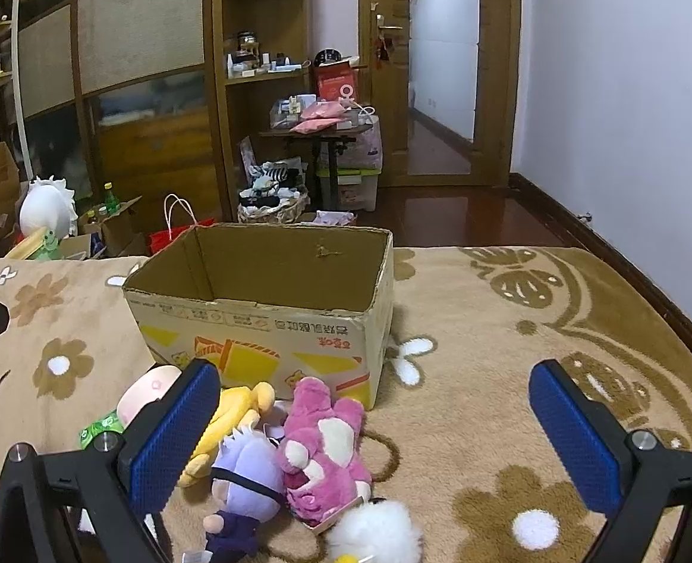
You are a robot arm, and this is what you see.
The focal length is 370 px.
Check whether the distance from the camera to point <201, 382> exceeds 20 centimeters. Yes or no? No.
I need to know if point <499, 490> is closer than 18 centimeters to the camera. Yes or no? No.
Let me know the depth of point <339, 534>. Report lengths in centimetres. Looks like 19.1 centimeters.
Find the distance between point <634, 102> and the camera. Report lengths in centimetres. That's 94.1 centimeters.
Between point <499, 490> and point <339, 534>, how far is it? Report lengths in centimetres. Best guess: 12.9 centimeters.
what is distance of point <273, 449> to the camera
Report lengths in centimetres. Around 23.7 centimeters.
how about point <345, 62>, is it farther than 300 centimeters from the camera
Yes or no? No.
